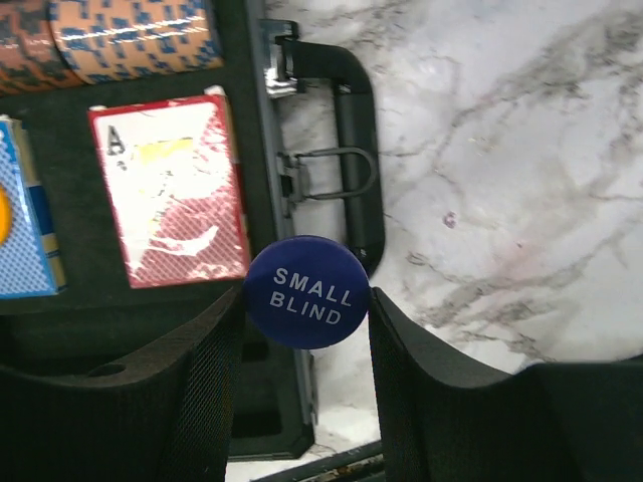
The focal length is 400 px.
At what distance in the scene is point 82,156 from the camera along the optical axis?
19.9cm

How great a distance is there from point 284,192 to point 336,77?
0.225 feet

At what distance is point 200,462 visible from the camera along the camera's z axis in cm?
8.6

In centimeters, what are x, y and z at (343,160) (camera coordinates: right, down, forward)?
(1.0, -4.9, 22.7)

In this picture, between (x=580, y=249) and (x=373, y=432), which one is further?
(x=373, y=432)

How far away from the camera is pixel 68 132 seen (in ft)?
0.644

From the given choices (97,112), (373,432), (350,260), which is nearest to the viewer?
(350,260)

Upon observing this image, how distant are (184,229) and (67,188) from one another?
0.067 meters

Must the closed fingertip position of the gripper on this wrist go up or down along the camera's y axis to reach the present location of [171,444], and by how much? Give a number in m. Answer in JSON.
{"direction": "down", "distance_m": 0.017}

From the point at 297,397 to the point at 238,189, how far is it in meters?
0.125

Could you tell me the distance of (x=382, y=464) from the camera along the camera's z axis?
30.0 centimetres

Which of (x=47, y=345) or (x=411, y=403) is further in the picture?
(x=47, y=345)

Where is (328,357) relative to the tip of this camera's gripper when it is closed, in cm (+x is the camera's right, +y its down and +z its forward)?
(0.9, 6.1, 13.2)

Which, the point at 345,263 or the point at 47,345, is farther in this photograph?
the point at 47,345

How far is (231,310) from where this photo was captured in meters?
0.119

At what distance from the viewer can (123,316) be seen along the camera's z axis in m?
0.244

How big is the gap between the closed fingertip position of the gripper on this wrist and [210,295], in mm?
85

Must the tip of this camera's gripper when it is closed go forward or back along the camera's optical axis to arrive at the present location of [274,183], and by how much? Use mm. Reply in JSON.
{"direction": "forward", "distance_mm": 50}

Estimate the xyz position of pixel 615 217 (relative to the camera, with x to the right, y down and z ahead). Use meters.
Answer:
(0.187, -0.018, 0.251)

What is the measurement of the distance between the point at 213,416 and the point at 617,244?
0.897ft

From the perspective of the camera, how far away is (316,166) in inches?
9.81

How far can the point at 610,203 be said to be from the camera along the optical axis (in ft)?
0.816

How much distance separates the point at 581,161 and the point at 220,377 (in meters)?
0.250

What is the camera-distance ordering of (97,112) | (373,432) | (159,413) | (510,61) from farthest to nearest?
(373,432) → (510,61) → (97,112) → (159,413)

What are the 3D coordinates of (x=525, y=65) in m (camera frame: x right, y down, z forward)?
(0.120, -0.107, 0.232)

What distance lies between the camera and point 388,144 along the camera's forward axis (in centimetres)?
24.5

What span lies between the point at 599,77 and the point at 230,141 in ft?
0.718
